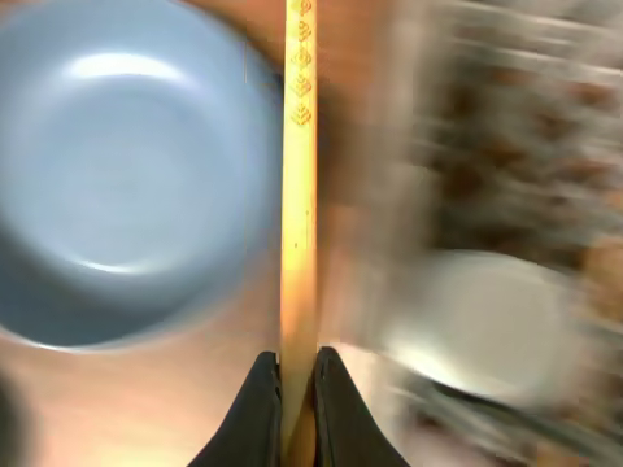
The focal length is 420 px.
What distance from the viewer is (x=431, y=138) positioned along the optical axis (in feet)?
0.902

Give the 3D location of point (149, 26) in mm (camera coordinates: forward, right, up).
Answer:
(247, -98, 125)

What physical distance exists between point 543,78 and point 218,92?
8.42 inches

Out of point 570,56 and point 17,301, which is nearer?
point 17,301

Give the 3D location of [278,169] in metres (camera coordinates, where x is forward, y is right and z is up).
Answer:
(0.237, -0.019, 0.036)

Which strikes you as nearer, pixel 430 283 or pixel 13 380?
pixel 430 283

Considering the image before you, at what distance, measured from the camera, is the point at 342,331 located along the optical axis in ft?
0.853

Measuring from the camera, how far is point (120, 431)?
0.798 feet

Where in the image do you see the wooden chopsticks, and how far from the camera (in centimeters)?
(299,169), 9.1 centimeters

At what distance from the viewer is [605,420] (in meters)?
0.257

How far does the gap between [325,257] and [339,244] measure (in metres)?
0.012

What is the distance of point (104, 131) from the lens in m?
0.263

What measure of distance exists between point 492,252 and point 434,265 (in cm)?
10.7

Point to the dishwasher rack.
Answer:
(548, 130)

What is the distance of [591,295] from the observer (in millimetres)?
268

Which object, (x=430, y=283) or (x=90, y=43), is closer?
(x=430, y=283)

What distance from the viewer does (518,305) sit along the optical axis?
17.2cm

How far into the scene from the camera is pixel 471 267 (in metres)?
0.177

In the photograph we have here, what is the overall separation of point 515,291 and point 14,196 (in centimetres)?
28.1
